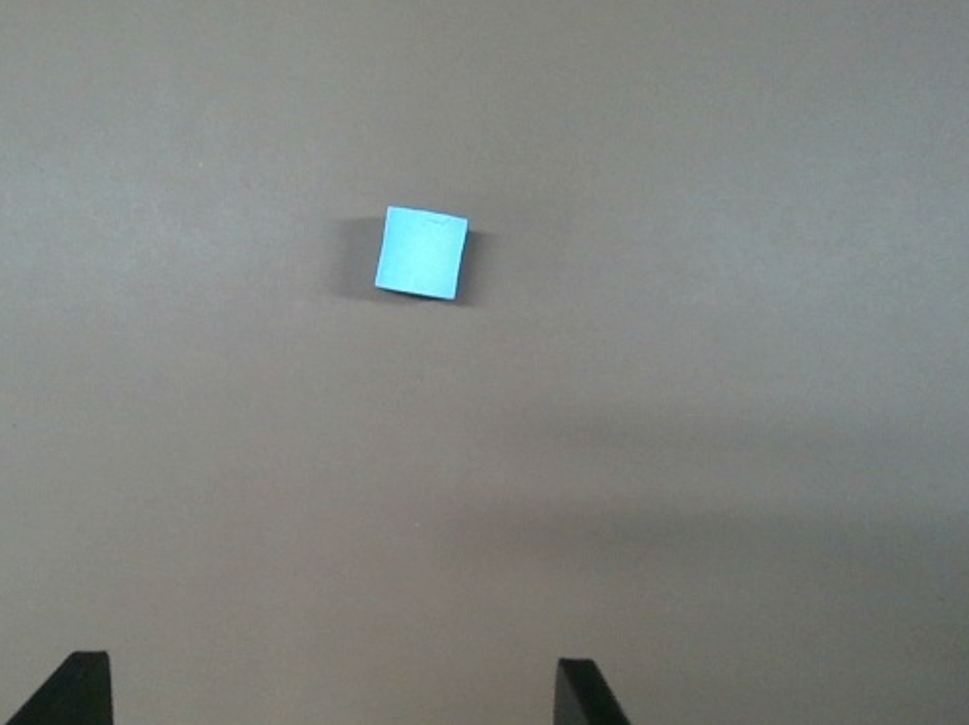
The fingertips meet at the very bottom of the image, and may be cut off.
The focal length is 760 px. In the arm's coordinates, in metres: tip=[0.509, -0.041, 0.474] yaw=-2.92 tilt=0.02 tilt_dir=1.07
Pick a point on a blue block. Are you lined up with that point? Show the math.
Blue block: at (421, 253)
Going straight down, the gripper lands at: (376, 433)
Gap right in the image ~ 0.037 m
Gap up in the image ~ 0.141 m
Image right, in the arm's axes = (cos(yaw), sin(yaw)) = (cos(-2.92), sin(-2.92)) = (-0.976, -0.220)
Image up, in the arm's axes = (-sin(yaw), cos(yaw)) = (0.220, -0.976)
Move = gap right * image right + gap up * image up = 0.037 * (-0.976, -0.220) + 0.141 * (0.220, -0.976) = (-0.005, -0.146) m
Goal = tip + move = (0.509, -0.041) + (-0.005, -0.146) = (0.504, -0.187) m
Length of the move = sqrt((-0.005)**2 + (-0.146)**2) = 0.146 m
Lined up (within 0.02 m)? 0.146 >= 0.02, so no
